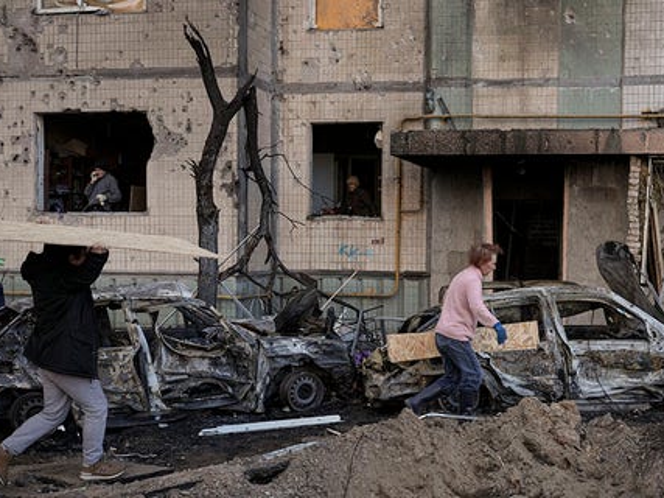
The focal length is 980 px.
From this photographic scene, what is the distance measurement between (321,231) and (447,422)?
8.56 metres

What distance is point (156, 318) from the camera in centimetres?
1005

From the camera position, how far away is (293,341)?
35.2 feet

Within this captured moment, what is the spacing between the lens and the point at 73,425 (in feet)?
31.0

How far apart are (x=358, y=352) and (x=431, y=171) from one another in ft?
17.5

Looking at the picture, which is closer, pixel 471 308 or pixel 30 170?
pixel 471 308

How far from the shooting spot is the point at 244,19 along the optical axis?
15.2 meters

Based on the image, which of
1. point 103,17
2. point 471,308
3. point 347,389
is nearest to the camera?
point 471,308

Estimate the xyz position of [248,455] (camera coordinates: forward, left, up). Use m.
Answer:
(8.52, 0.73, -1.79)

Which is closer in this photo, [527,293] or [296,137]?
[527,293]

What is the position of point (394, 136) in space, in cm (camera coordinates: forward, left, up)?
(1437, -91, 165)

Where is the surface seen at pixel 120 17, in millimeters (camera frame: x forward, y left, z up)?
(15452, 3316, 3623)

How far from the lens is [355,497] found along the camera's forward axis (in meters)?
6.93

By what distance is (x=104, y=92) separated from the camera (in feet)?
51.2

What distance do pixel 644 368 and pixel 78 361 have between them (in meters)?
5.98

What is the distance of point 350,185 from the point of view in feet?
54.9

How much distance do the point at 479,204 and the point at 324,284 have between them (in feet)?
9.40

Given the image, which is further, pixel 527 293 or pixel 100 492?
pixel 527 293

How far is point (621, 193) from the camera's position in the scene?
15210 millimetres

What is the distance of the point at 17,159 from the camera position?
15.9 m

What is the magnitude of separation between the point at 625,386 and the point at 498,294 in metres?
1.62

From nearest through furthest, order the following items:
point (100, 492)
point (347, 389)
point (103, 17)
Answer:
point (100, 492) < point (347, 389) < point (103, 17)

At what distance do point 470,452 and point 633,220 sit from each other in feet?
26.1
